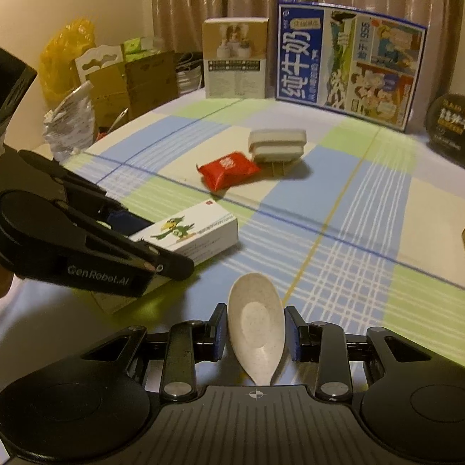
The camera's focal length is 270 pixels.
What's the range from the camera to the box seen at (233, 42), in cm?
Estimated at 42 cm.
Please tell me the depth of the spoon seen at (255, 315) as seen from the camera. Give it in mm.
Close to 144 mm.
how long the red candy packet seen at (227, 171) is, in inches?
I make the red candy packet seen at (227, 171) about 2 in.
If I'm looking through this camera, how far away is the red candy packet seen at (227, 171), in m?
0.28 m, roughly.
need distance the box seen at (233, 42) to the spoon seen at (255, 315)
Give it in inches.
21 in or so.
